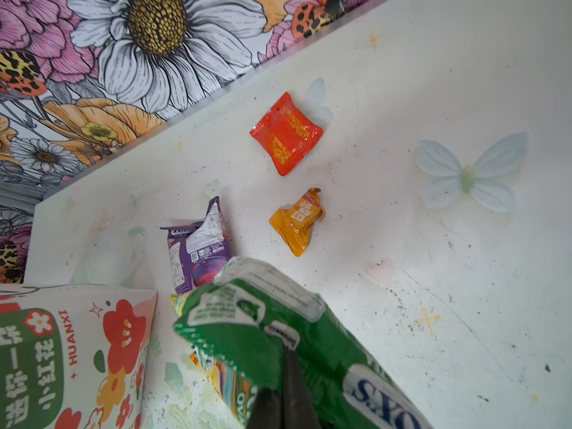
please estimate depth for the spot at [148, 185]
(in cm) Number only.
49
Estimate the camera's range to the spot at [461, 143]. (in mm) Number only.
293
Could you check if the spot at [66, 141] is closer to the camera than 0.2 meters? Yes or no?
no
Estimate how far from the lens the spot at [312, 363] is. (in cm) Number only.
9
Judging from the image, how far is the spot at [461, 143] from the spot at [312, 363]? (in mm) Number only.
311
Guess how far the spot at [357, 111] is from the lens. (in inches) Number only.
14
